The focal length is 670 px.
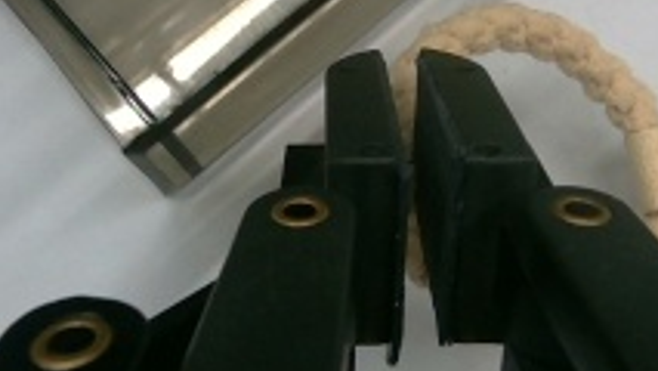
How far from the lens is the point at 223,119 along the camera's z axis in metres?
0.120

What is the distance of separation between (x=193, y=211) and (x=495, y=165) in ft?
0.240

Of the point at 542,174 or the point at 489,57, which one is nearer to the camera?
the point at 542,174

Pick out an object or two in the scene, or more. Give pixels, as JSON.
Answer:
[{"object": "braided ring", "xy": [607, 97]}]

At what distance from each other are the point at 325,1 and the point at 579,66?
0.146 ft

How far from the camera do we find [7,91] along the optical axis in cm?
14.3

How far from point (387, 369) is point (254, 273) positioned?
0.216 feet

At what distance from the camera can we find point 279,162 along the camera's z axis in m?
0.135

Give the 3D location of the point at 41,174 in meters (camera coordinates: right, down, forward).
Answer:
(-0.058, -0.002, 0.137)

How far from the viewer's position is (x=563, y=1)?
5.58 inches

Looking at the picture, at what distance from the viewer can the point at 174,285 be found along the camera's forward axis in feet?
0.426

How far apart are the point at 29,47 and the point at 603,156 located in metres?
0.123

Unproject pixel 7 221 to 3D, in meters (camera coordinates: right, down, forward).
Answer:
(-0.063, 0.007, 0.135)

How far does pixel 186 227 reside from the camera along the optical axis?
0.133 meters

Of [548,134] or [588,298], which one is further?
[548,134]

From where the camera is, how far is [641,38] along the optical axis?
0.454ft

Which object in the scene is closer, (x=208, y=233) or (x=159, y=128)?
(x=159, y=128)

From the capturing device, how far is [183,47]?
0.464 ft
